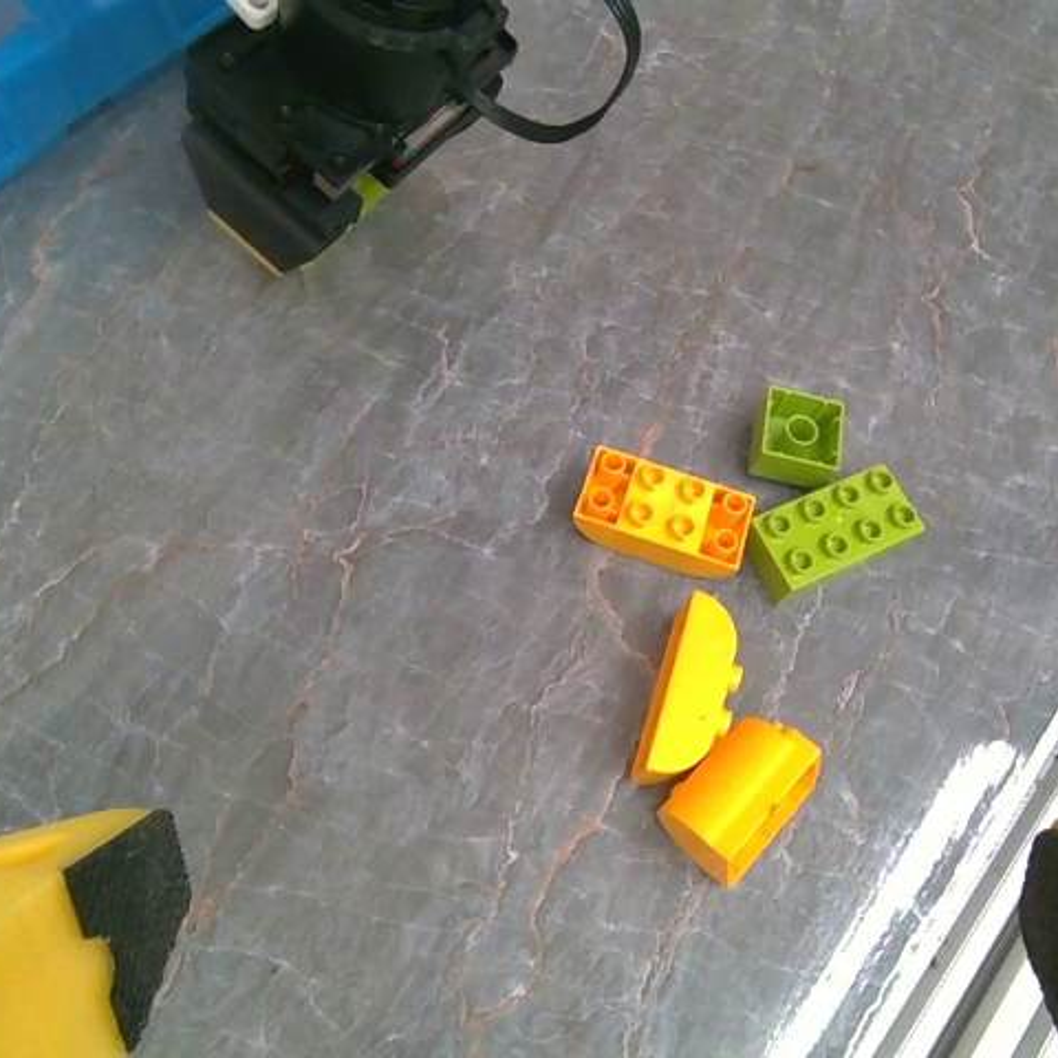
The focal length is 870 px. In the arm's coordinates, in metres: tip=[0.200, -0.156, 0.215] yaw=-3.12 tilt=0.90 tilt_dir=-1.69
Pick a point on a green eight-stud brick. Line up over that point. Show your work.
Green eight-stud brick: pixel (840, 532)
Going straight down, the gripper lands at: (508, 906)
Gap right in the image ≈ 0.121 m
Gap up in the image ≈ 0.129 m
Image right, in the arm's axes = (cos(yaw), sin(yaw)) = (cos(-3.12), sin(-3.12)) = (-1.000, -0.022)
Image up, in the arm's axes = (-sin(yaw), cos(yaw)) = (0.022, -1.000)
Move = gap right · image right + gap up · image up = 0.121 · (-1.000, -0.022) + 0.129 · (0.022, -1.000) = (-0.118, -0.132) m
New position = tip + move = (0.200, -0.156) + (-0.118, -0.132) = (0.082, -0.288) m
Length of the move = √((-0.118)² + (-0.132)²) = 0.177 m
Lined up before moving (within 0.02 m)? 0.177 ≥ 0.02, so no
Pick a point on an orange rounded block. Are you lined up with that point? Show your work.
Orange rounded block: pixel (741, 796)
Going straight down, the gripper lands at: (508, 906)
Gap right in the image ≈ 0.070 m
Gap up in the image ≈ 0.031 m
Image right, in the arm's axes = (cos(yaw), sin(yaw)) = (cos(-3.12), sin(-3.12)) = (-1.000, -0.022)
Image up, in the arm's axes = (-sin(yaw), cos(yaw)) = (0.022, -1.000)
Move = gap right · image right + gap up · image up = 0.070 · (-1.000, -0.022) + 0.031 · (0.022, -1.000) = (-0.069, -0.033) m
New position = tip + move = (0.200, -0.156) + (-0.069, -0.033) = (0.131, -0.189) m
Length of the move = √((-0.069)² + (-0.033)²) = 0.076 m
Lined up (within 0.02 m)? 0.076 ≥ 0.02, so no
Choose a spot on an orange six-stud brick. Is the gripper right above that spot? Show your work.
Orange six-stud brick: pixel (664, 508)
Going straight down, the gripper lands at: (508, 906)
Gap right in the image ≈ 0.053 m
Gap up in the image ≈ 0.136 m
Image right, in the arm's axes = (cos(yaw), sin(yaw)) = (cos(-3.12), sin(-3.12)) = (-1.000, -0.022)
Image up, in the arm's axes = (-sin(yaw), cos(yaw)) = (0.022, -1.000)
Move = gap right · image right + gap up · image up = 0.053 · (-1.000, -0.022) + 0.136 · (0.022, -1.000) = (-0.050, -0.137) m
New position = tip + move = (0.200, -0.156) + (-0.050, -0.137) = (0.150, -0.293) m
Length of the move = √((-0.050)² + (-0.137)²) = 0.146 m
Lined up (within 0.02 m)? 0.146 ≥ 0.02, so no
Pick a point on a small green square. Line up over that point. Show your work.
Small green square: pixel (796, 433)
Going straight down, the gripper lands at: (508, 906)
Gap right in the image ≈ 0.110 m
Gap up in the image ≈ 0.175 m
Image right, in the arm's axes = (cos(yaw), sin(yaw)) = (cos(-3.12), sin(-3.12)) = (-1.000, -0.022)
Image up, in the arm's axes = (-sin(yaw), cos(yaw)) = (0.022, -1.000)
Move = gap right · image right + gap up · image up = 0.110 · (-1.000, -0.022) + 0.175 · (0.022, -1.000) = (-0.106, -0.177) m
New position = tip + move = (0.200, -0.156) + (-0.106, -0.177) = (0.094, -0.333) m
Length of the move = √((-0.106)² + (-0.177)²) = 0.206 m
Lined up before moving (within 0.02 m)? 0.206 ≥ 0.02, so no
